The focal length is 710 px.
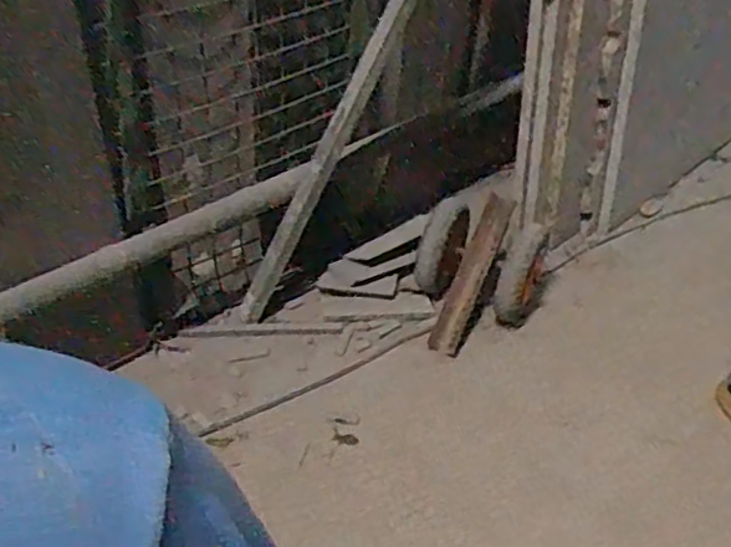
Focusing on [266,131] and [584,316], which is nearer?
[266,131]

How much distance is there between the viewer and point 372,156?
1.487 meters

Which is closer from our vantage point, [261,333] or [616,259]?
[261,333]

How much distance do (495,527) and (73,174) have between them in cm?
81.7

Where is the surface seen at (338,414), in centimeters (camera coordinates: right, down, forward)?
(-4.5, 23.8, 120.1)

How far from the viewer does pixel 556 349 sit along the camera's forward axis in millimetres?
1355

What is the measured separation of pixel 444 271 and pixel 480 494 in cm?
47.1

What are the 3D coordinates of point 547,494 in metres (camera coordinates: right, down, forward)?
(0.286, 0.346, 1.117)

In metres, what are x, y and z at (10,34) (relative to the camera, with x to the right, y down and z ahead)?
(-0.431, -0.290, 0.863)

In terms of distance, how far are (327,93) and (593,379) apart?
0.716 m

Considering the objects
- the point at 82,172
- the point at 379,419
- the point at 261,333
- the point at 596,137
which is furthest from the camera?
the point at 596,137

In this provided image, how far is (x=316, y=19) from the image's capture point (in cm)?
118.5

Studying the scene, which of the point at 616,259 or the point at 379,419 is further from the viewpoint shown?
the point at 616,259

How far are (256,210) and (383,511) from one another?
567mm

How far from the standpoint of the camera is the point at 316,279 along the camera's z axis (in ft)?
4.686

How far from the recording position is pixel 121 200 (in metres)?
1.112

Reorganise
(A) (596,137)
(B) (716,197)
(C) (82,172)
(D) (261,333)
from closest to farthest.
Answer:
(C) (82,172), (D) (261,333), (A) (596,137), (B) (716,197)

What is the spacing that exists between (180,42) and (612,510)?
95.1 cm

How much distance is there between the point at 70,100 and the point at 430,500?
2.550ft

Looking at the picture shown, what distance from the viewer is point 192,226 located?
121.0cm

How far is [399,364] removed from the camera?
1.321m

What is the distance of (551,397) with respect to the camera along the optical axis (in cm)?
126.2

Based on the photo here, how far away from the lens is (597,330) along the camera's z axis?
141.7 centimetres
